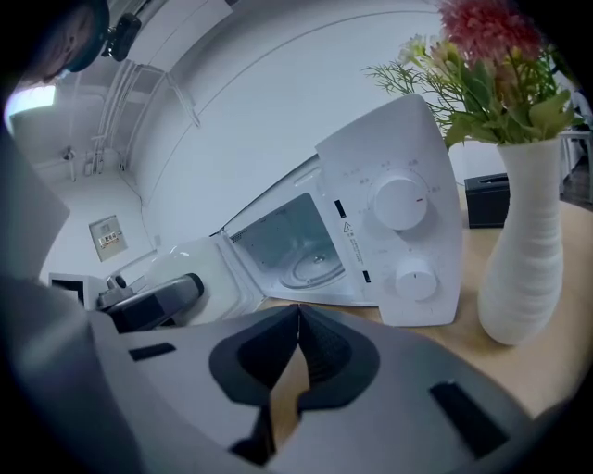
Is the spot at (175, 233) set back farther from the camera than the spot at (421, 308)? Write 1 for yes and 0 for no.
1
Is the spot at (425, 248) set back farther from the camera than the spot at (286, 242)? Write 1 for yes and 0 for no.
0
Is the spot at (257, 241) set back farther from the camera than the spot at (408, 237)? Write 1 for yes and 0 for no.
1
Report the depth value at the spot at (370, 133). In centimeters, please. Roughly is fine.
8cm, roughly.
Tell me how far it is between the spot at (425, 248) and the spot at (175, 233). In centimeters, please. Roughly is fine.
About 221cm, straight-line.
